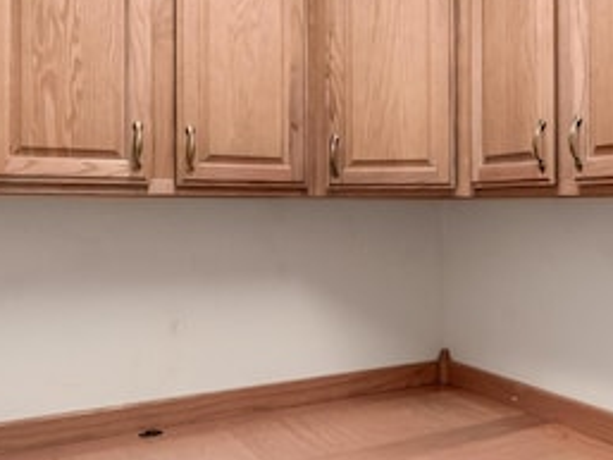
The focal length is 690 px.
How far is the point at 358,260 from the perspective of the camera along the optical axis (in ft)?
8.00

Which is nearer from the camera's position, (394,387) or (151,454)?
(151,454)

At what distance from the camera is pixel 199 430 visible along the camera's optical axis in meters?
2.16

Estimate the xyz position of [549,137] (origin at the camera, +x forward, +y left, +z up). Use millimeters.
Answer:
(1486, -557, 214)

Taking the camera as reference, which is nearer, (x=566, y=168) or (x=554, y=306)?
(x=566, y=168)

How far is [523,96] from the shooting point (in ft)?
5.17

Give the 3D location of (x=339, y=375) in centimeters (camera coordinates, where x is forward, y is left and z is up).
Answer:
(239, -13, -49)

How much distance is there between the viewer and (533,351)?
208cm

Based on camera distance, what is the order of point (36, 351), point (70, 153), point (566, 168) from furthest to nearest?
1. point (36, 351)
2. point (70, 153)
3. point (566, 168)

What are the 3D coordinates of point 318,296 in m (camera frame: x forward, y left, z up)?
(2.39, -0.06, -0.22)

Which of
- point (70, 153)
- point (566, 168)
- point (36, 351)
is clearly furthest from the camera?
point (36, 351)

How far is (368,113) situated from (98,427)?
1.15 metres

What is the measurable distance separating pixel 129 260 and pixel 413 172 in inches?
34.8

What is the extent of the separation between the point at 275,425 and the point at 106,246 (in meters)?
0.71

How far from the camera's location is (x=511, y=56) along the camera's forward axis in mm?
1623

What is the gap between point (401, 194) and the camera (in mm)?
1892

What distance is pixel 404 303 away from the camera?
8.19 ft

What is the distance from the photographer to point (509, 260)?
2192mm

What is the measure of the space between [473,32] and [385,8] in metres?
0.27

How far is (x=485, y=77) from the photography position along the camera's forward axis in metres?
1.72

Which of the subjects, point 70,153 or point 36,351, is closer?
point 70,153

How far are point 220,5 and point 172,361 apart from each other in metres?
1.05

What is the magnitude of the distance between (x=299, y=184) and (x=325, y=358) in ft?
2.35
